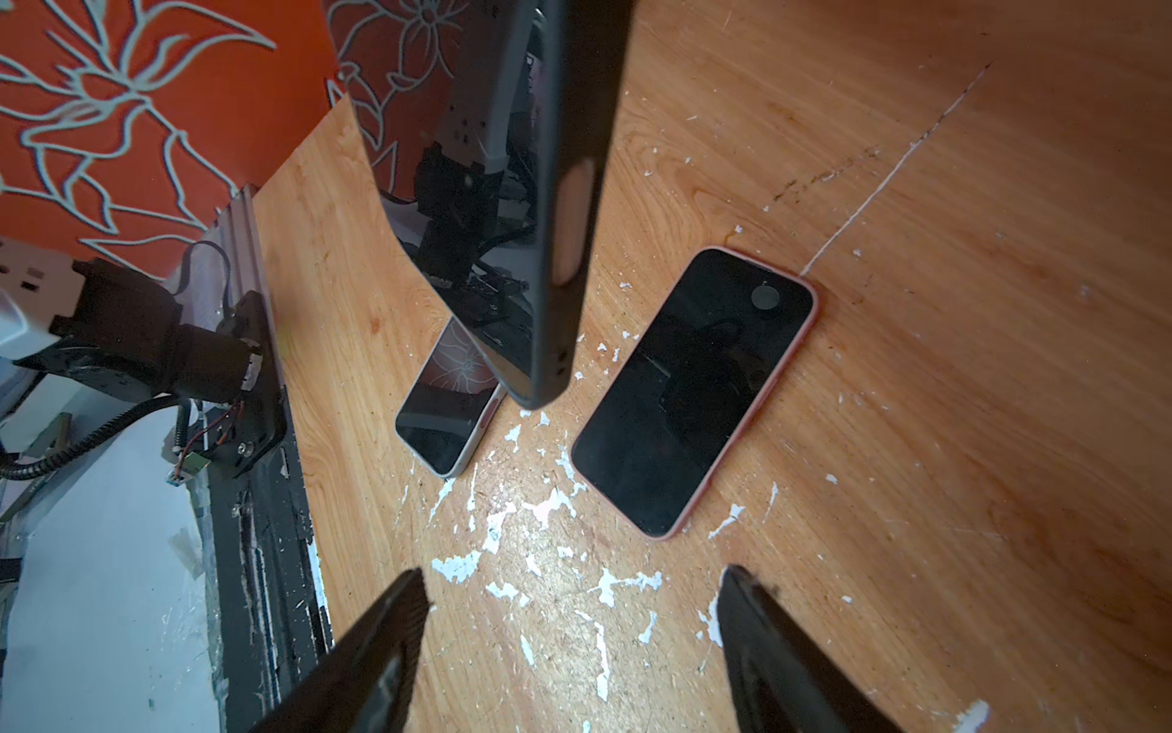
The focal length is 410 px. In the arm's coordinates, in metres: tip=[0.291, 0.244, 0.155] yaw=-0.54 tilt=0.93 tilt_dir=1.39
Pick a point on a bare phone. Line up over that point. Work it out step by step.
Bare phone: at (730, 324)
Where the gripper would land: (682, 555)
Gap right in the picture ≈ 0.040 m
Gap up in the picture ≈ 0.109 m
Picture right, in the arm's axes = (cos(yaw), sin(yaw)) = (cos(-0.54), sin(-0.54)) = (0.858, -0.514)
Picture up, in the arm's axes = (-sin(yaw), cos(yaw)) = (0.514, 0.858)
Move = gap right * picture right + gap up * picture up = 0.040 * (0.858, -0.514) + 0.109 * (0.514, 0.858) = (0.090, 0.073) m
Goal = tip + move = (0.291, 0.244) + (0.090, 0.073) = (0.381, 0.317) m
Length of the move = sqrt(0.090^2 + 0.073^2) = 0.116 m
Lined up before the move (within 0.02 m)? 0.116 >= 0.02, so no
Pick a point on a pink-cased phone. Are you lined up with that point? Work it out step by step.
Pink-cased phone: at (795, 344)
Where the gripper would land: (682, 555)
Gap right in the picture ≈ 0.068 m
Gap up in the picture ≈ 0.092 m
Picture right, in the arm's axes = (cos(yaw), sin(yaw)) = (cos(-0.54), sin(-0.54)) = (0.858, -0.514)
Picture up, in the arm's axes = (-sin(yaw), cos(yaw)) = (0.514, 0.858)
Move = gap right * picture right + gap up * picture up = 0.068 * (0.858, -0.514) + 0.092 * (0.514, 0.858) = (0.106, 0.044) m
Goal = tip + move = (0.291, 0.244) + (0.106, 0.044) = (0.397, 0.288) m
Length of the move = sqrt(0.106^2 + 0.044^2) = 0.115 m
Lined up (within 0.02 m)? 0.115 >= 0.02, so no
